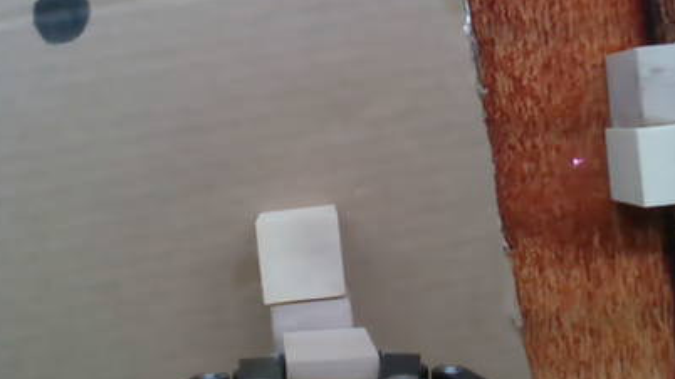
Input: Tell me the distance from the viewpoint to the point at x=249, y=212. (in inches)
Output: 11.9 inches
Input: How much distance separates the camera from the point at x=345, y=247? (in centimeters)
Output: 30.4 centimeters
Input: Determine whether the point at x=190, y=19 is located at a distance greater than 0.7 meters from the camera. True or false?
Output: False
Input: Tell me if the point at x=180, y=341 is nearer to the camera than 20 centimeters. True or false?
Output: False
